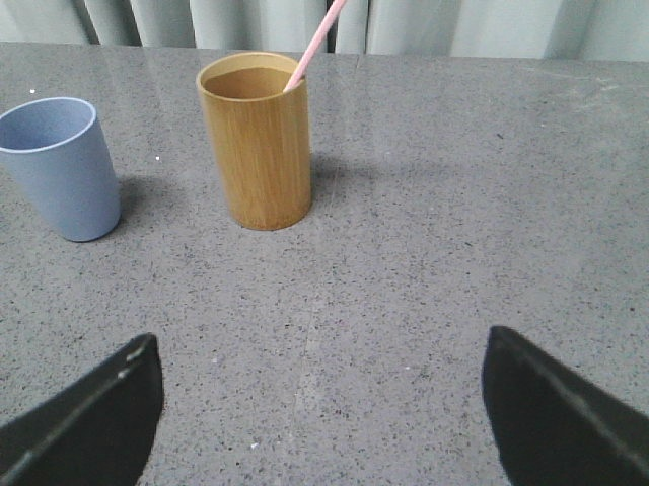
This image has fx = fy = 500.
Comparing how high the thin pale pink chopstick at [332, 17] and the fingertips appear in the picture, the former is higher.
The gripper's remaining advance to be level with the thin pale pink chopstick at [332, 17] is 26.8 cm.
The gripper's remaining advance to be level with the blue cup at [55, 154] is 25.7 cm.
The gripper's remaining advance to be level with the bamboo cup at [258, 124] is 26.5 cm.
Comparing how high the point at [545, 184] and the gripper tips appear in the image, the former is higher.
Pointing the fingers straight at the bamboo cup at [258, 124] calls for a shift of 5.0 cm left and 1.7 cm up.
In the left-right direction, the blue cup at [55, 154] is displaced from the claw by 19.5 cm left.
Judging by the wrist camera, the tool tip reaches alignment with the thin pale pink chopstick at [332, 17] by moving up.
